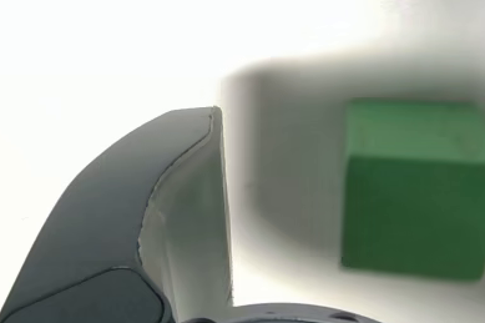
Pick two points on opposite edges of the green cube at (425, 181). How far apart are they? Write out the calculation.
Actual size ~ 5.3 cm
Opposite edges: (422, 274), (428, 102)
Size in pixels = sqrt((428 - 422)**2 + (274 - 102)**2) = 172 px
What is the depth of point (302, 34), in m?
0.156
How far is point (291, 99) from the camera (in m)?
0.167
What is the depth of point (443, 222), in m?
0.132
